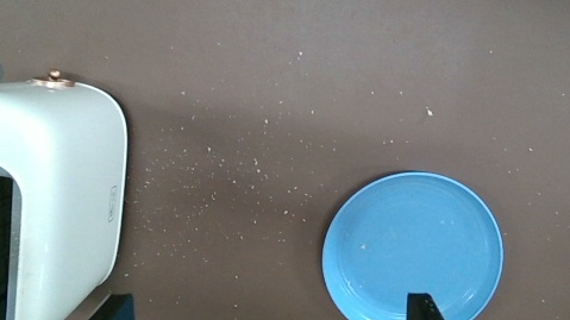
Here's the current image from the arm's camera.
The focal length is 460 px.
* **the toaster at (48, 183) lateral side:** Left
* **the toaster at (48, 183) z-depth:** 35.3cm
* **gripper line to the toaster at (48, 183), vertical (wrist cam):** 0.3cm up
